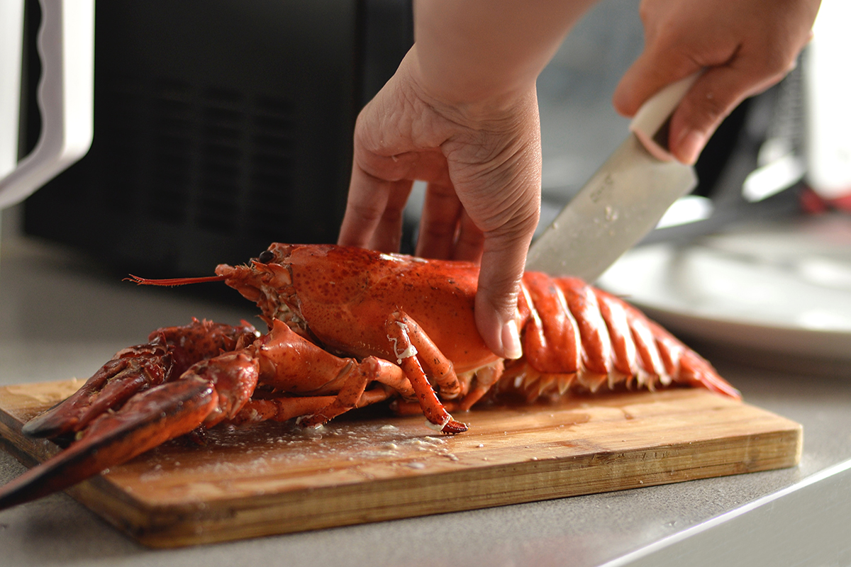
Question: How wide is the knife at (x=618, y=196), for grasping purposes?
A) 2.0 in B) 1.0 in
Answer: A

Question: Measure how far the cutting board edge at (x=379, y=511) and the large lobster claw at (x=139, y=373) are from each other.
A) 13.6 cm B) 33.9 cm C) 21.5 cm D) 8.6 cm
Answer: A

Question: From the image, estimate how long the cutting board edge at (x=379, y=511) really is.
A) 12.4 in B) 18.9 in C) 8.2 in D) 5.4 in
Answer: A

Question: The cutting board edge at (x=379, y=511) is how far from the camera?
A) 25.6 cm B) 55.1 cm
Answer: B

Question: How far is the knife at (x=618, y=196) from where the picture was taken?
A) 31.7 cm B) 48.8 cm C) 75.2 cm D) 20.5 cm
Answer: C

